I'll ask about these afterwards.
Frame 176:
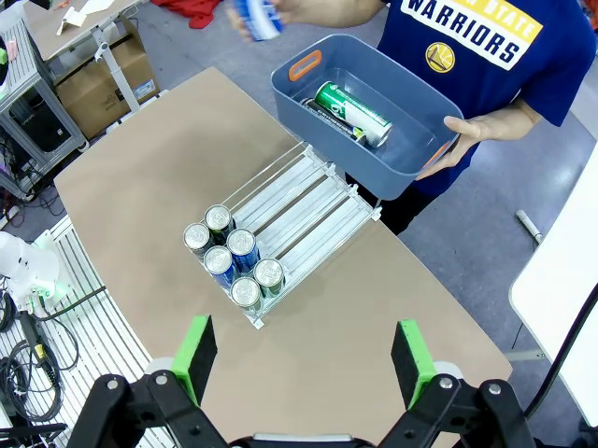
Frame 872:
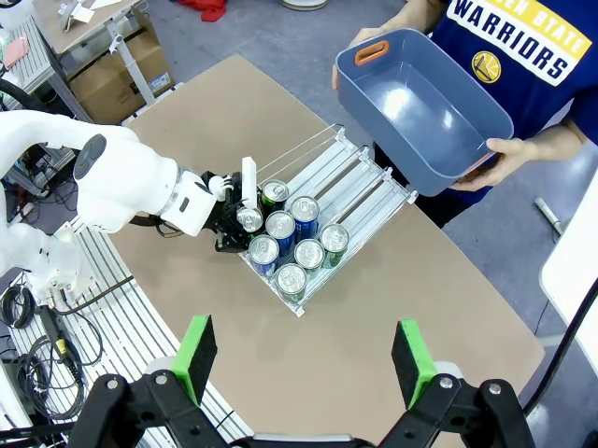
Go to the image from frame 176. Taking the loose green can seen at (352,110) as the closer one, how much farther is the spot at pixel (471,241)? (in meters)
Behind the loose green can seen at (352,110), at a greater camera distance, sits the spot at pixel (471,241), by 1.243 m.

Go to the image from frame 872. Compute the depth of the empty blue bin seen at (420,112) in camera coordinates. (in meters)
The distance from the camera to the empty blue bin seen at (420,112) is 0.569 m.

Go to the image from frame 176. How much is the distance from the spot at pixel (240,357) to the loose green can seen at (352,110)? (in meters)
The segment joining the spot at pixel (240,357) and the loose green can seen at (352,110) has a length of 0.522 m.

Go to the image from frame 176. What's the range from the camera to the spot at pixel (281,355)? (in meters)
The range from the camera to the spot at pixel (281,355) is 0.665 m.

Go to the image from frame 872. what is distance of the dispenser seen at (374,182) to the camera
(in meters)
The depth of the dispenser seen at (374,182) is 0.761 m.

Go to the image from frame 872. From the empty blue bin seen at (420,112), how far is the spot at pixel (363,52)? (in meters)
Measured in 3D, the distance from the empty blue bin seen at (420,112) to the spot at pixel (363,52) is 0.153 m.

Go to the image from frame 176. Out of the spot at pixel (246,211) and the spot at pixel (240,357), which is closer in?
In the comparison between the spot at pixel (246,211) and the spot at pixel (240,357), the closer to the camera is the spot at pixel (240,357).

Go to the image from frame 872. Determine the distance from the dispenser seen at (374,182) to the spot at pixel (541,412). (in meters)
As the crow flies, the dispenser seen at (374,182) to the spot at pixel (541,412) is 1.690 m.

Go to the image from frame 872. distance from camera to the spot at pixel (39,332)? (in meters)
The spot at pixel (39,332) is at a depth of 0.762 m.

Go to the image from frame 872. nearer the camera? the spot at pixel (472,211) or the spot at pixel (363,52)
For the spot at pixel (472,211) versus the spot at pixel (363,52), closer to the camera is the spot at pixel (363,52).

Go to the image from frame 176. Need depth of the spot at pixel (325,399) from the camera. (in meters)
Looking through the camera, the spot at pixel (325,399) is about 0.636 m away.

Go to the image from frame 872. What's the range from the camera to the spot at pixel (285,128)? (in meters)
As far as I can tell, the spot at pixel (285,128) is 0.819 m from the camera.

